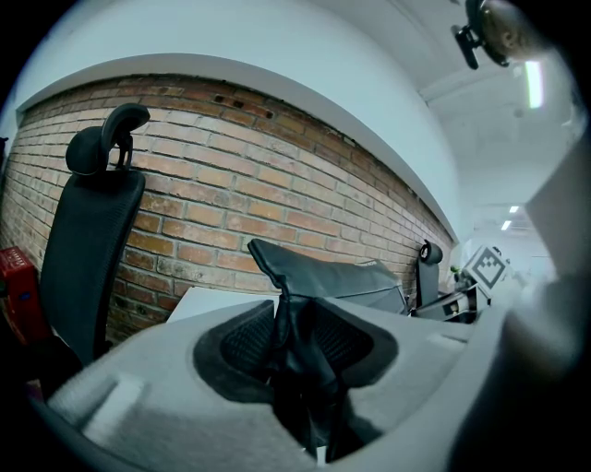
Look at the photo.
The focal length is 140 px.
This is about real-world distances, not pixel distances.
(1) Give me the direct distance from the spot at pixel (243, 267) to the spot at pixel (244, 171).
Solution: I get 30.0 cm.
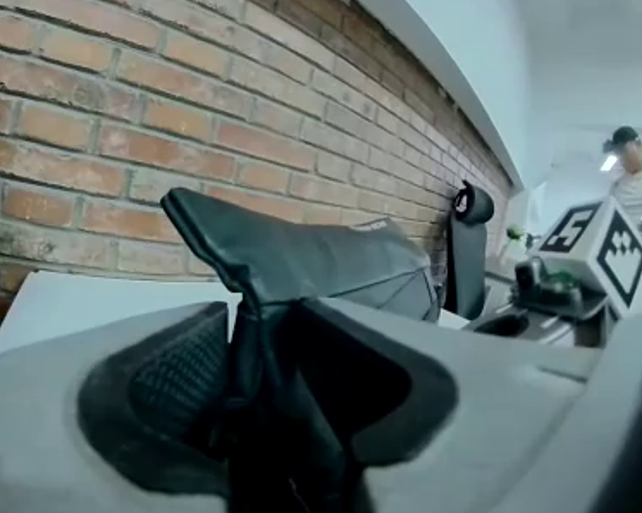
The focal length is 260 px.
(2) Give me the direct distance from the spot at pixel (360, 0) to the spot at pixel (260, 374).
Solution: I get 70.4 cm.
